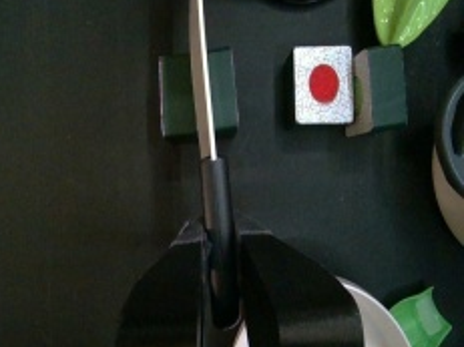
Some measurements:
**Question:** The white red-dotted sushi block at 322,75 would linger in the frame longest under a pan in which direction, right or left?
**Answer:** right

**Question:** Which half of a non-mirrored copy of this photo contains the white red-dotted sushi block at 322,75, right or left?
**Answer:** right

